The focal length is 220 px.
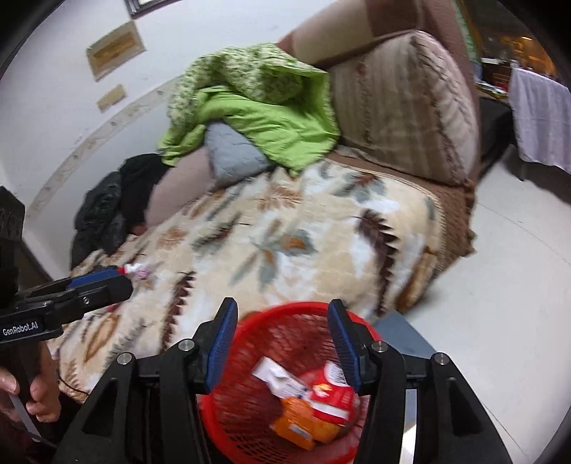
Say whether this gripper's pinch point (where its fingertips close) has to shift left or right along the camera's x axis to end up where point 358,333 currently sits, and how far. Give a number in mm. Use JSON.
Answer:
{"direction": "right", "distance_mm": 33}

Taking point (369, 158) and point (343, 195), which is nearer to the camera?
point (343, 195)

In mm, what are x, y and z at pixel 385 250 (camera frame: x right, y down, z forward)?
(161, 5, 315)

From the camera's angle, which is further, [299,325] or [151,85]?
[151,85]

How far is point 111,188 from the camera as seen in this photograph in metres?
0.731

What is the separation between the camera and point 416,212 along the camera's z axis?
332mm

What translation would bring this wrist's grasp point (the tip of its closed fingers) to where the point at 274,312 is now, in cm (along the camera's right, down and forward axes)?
(-1.0, 4.6, 13.7)

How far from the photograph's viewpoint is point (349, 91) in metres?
0.495

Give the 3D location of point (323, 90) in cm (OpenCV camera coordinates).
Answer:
(13.8, -51.5, 58.0)

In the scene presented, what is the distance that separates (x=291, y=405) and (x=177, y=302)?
262 mm

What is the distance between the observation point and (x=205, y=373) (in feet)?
0.217

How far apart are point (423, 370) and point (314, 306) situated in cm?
19.3

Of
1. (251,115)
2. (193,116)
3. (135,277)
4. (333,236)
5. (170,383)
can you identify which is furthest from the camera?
(193,116)

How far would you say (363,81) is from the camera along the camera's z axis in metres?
0.423

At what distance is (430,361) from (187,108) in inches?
39.51

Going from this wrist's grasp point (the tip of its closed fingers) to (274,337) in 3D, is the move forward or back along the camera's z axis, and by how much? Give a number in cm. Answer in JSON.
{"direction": "forward", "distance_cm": 15.9}

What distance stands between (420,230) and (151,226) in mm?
948

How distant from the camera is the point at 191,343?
0.077 m

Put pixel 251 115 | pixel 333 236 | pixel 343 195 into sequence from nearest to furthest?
pixel 333 236 → pixel 343 195 → pixel 251 115

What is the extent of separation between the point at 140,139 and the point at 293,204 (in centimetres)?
98.9

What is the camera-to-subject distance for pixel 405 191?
1.201ft

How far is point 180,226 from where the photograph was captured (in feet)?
2.135

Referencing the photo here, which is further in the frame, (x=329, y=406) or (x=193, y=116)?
(x=193, y=116)

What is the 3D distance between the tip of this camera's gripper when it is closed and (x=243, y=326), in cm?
15.8

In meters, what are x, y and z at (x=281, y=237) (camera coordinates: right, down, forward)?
(-0.001, -0.017, 0.398)

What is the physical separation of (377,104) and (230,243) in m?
0.478

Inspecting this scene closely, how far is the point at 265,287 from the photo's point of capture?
0.323 m
